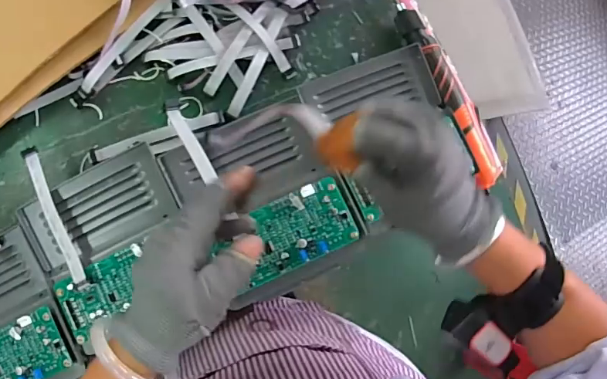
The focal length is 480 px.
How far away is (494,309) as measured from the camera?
316mm

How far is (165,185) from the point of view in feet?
1.48

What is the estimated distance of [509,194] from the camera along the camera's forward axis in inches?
57.19

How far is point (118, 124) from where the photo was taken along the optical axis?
50.1cm

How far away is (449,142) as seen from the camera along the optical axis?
0.29 m

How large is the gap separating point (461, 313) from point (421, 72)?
0.29 meters

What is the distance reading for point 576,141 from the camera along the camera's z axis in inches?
61.00

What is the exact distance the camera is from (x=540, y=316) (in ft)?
1.02

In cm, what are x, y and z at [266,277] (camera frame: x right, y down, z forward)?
(-3.4, 8.1, 43.5)

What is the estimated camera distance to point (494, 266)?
311 mm

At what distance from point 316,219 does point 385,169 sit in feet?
0.55

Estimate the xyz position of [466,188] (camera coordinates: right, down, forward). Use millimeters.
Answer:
(107, -3, 299)

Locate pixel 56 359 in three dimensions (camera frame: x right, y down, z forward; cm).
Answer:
(-23.6, 15.9, 38.9)

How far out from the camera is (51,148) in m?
0.49
